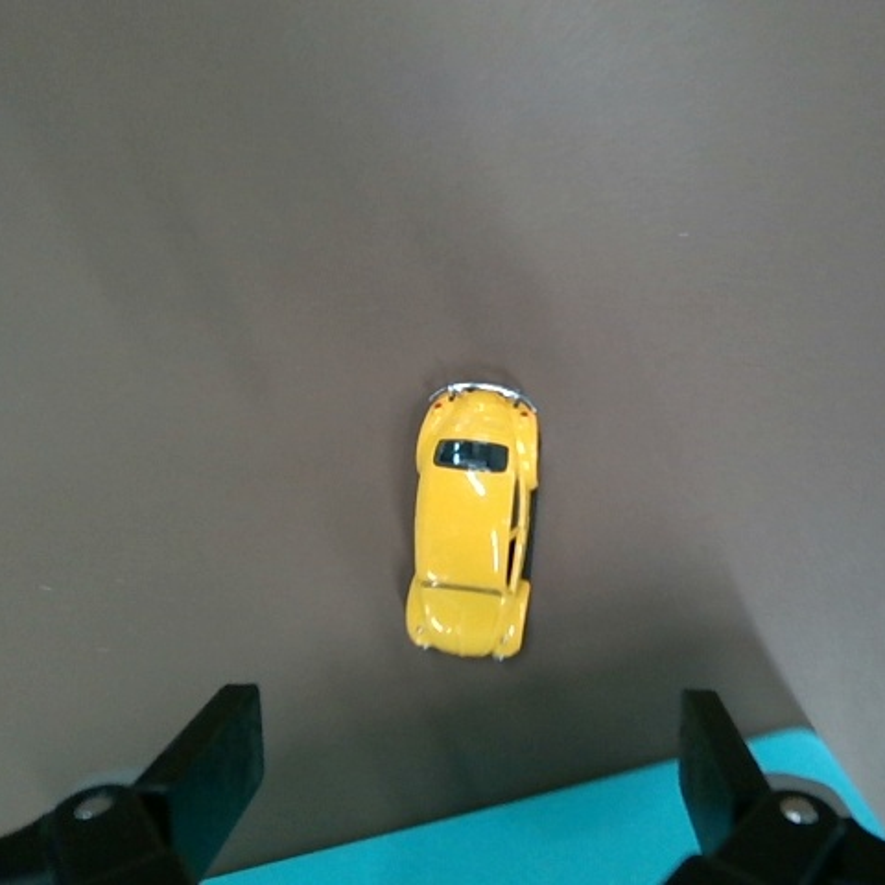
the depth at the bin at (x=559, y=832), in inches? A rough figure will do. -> 11 in.
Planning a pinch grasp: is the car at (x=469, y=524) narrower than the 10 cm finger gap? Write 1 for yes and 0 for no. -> 1
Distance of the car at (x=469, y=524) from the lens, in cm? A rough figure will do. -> 25 cm.
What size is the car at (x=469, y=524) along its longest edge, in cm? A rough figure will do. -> 10 cm.
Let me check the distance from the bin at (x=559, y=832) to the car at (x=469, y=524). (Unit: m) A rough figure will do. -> 0.14 m.
